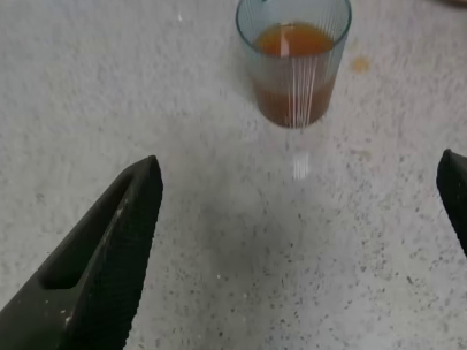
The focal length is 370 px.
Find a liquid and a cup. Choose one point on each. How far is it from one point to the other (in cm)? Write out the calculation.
Liquid: at (293, 98), depth: about 30.1 cm
Cup: at (293, 10), depth: about 31.3 cm
Offset in the image plane: about 7.7 cm
Depth offset = 31.3 - 30.1 = 1.2 cm
Straight-line distance = sqrt(offset in the image plane^2 + depth offset^2) = sqrt(7.7^2 + 1.2^2) = 7.8 cm
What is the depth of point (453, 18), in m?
0.392
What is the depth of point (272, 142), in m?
0.351
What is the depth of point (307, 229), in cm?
31.7
